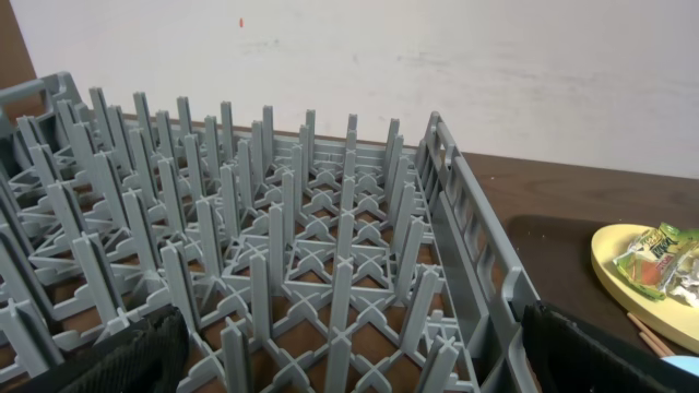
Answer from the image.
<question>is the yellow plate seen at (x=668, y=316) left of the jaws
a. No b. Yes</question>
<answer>a</answer>
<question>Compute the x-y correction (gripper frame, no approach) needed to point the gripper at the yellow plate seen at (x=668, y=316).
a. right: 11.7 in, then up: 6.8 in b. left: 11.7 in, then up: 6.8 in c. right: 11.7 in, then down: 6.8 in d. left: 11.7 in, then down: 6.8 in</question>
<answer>c</answer>
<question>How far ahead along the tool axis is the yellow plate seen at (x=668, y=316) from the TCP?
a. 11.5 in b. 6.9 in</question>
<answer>b</answer>
